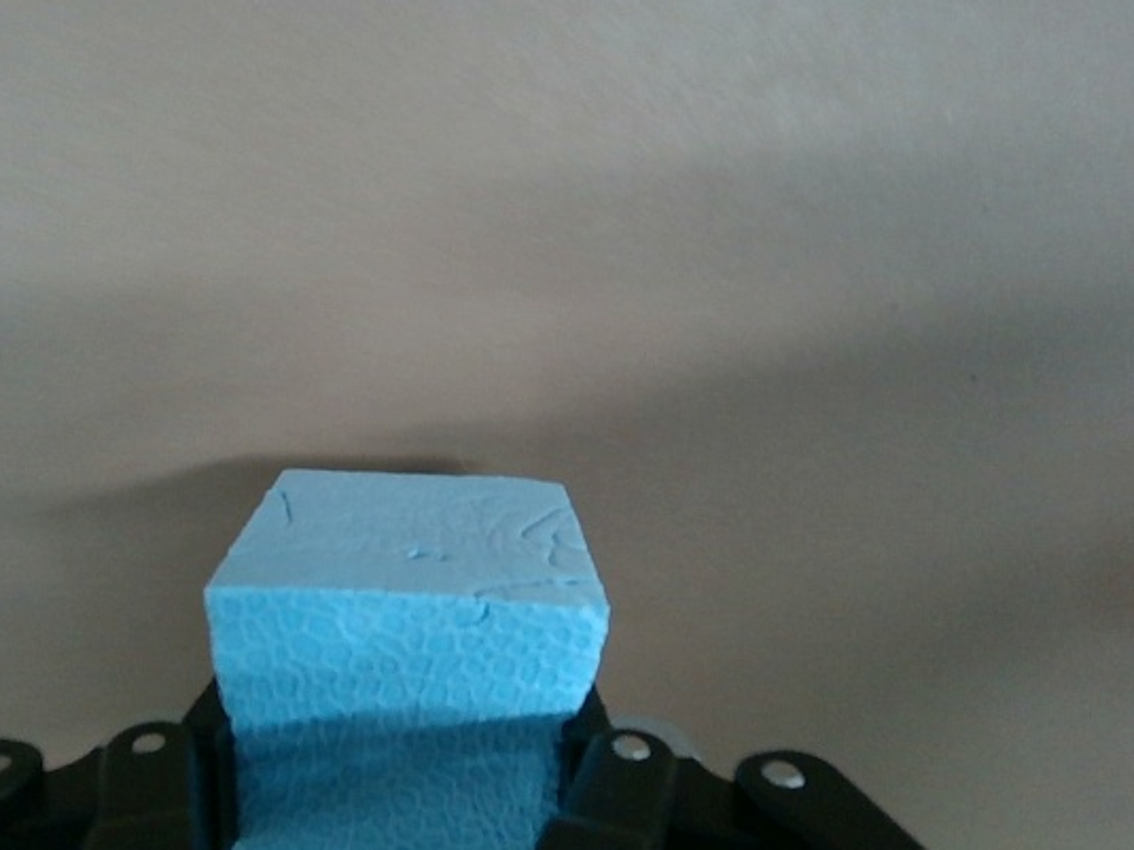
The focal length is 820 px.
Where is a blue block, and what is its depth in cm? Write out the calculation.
Pixel: (410, 620)
Opposite edges: (219, 682), (590, 682)
Size in pixels = 590 - 219 = 371 px
True size: about 5.6 cm
Depth = focal length * true size / size in pixels = 820 * 5.6 / 371 = 12.4 cm
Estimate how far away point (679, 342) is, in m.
0.210
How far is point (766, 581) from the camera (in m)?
0.230
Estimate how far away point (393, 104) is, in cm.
18.8
